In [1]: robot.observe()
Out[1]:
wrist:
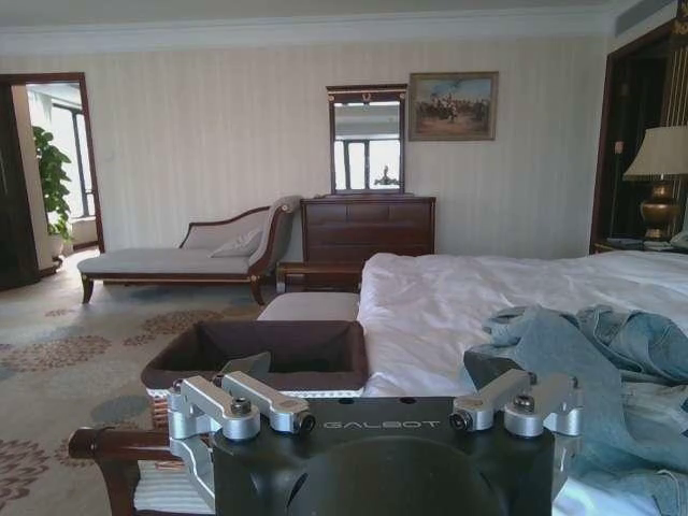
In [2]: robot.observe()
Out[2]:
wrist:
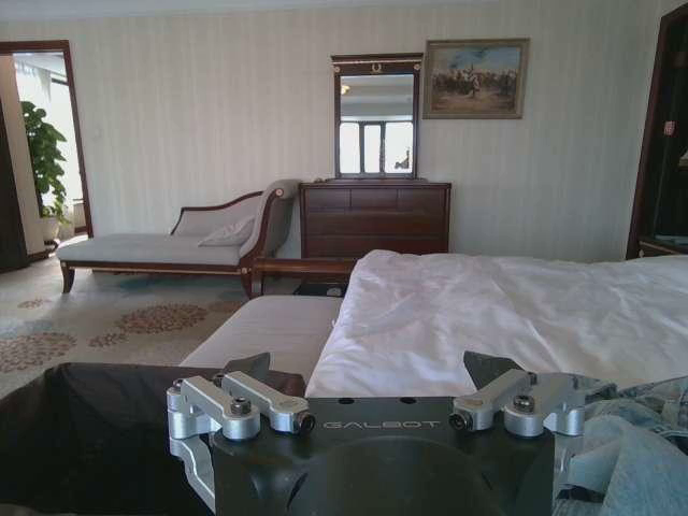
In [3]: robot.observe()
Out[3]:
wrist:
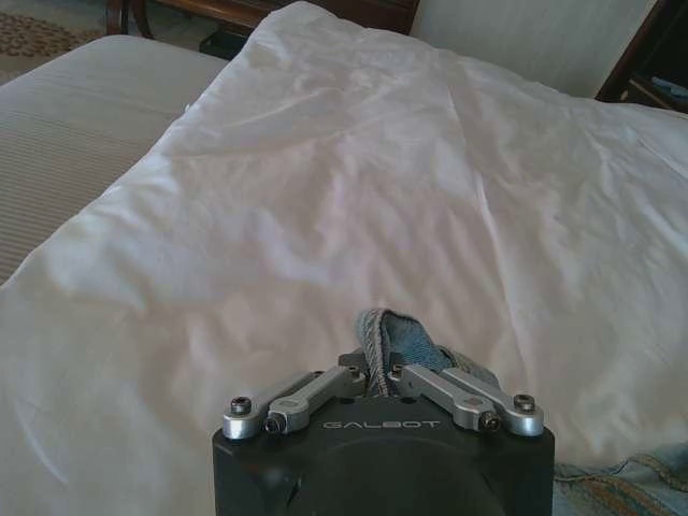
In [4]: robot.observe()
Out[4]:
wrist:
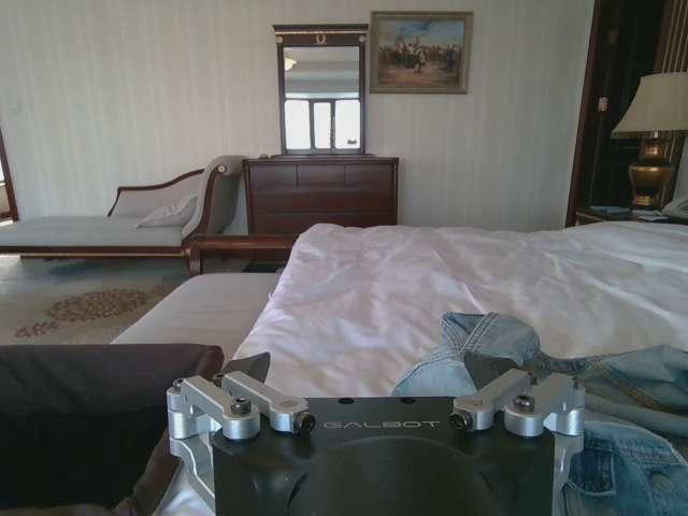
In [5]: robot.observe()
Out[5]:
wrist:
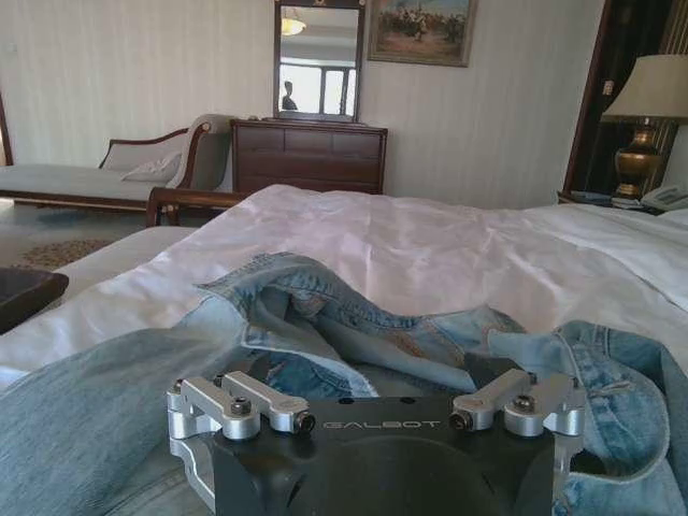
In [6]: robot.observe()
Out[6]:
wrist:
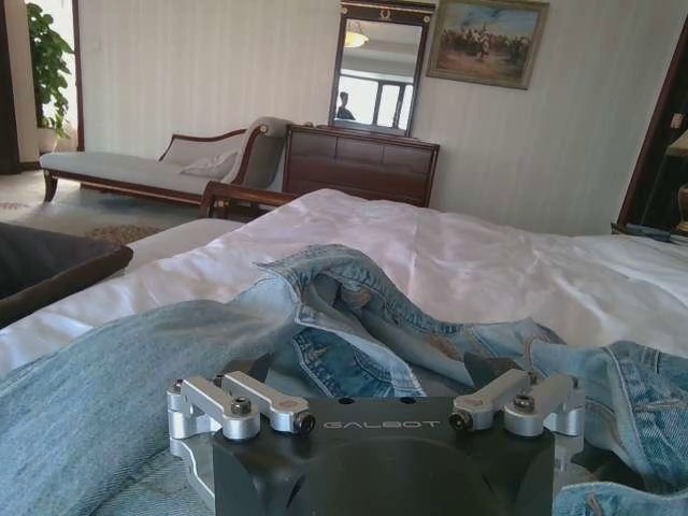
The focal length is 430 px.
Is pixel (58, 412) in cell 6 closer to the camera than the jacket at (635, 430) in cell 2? yes
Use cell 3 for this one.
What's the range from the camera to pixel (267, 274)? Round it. 0.4m
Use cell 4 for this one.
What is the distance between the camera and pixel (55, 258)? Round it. 3.6m
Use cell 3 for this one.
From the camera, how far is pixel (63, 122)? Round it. 0.8m
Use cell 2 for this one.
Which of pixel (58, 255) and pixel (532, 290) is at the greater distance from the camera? pixel (58, 255)
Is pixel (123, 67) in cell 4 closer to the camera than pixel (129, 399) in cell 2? no
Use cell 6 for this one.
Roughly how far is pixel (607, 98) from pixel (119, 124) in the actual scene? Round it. 4.2m
